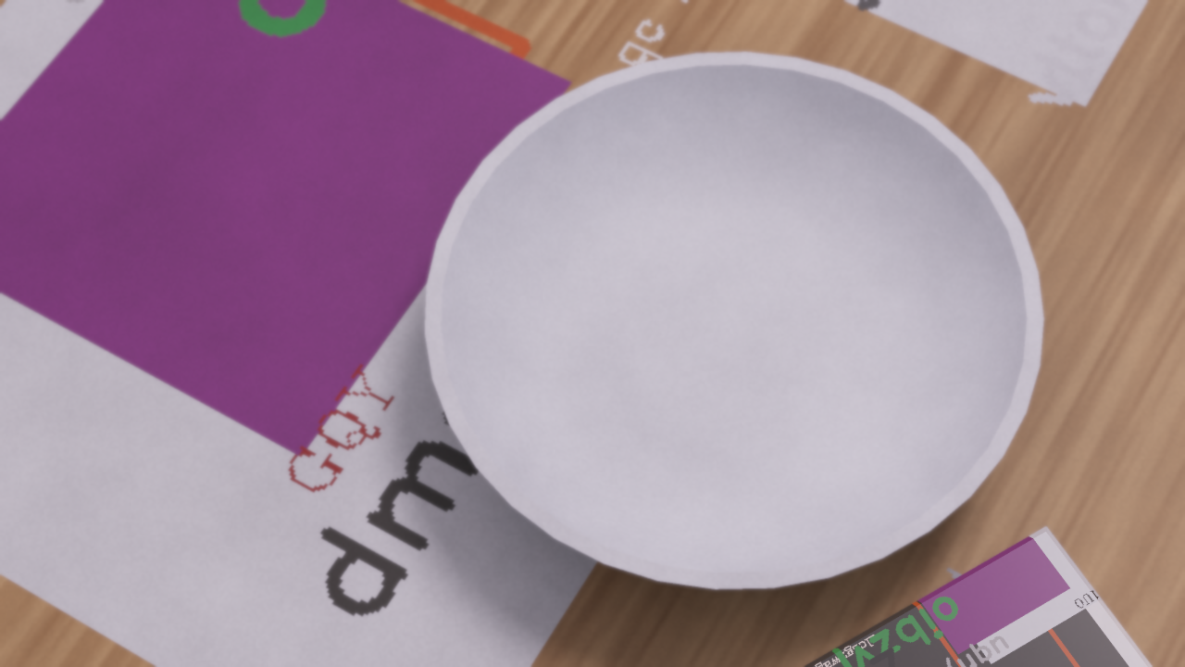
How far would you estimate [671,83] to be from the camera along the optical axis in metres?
0.430

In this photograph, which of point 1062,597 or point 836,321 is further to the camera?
point 836,321

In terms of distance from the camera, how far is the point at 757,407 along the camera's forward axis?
41.2 cm

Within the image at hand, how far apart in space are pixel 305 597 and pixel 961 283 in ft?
0.445

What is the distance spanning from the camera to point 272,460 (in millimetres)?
414

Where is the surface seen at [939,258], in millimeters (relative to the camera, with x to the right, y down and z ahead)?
(66, -14, 419)

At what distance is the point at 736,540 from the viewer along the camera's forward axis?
0.393m

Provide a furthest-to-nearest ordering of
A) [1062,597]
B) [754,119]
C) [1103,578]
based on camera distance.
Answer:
[754,119]
[1103,578]
[1062,597]

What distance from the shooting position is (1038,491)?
40.6cm

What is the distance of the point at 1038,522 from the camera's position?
1.321 feet

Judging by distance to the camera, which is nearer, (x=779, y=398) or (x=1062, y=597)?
(x=1062, y=597)

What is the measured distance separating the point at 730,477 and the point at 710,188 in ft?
0.205

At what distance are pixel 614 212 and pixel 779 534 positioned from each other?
77 millimetres

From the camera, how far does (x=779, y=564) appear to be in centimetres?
38.2

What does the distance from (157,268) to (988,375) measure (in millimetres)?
164

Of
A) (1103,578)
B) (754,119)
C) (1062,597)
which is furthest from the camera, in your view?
(754,119)

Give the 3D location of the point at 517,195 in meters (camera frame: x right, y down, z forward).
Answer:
(-0.014, -0.027, 0.423)

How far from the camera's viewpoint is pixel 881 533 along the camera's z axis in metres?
0.382

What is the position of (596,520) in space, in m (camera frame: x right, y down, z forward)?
(0.001, 0.033, 0.392)

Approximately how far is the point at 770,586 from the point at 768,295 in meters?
0.070

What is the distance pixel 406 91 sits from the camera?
1.492 feet

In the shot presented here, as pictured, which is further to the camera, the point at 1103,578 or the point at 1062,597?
the point at 1103,578

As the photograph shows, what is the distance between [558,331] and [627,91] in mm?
49
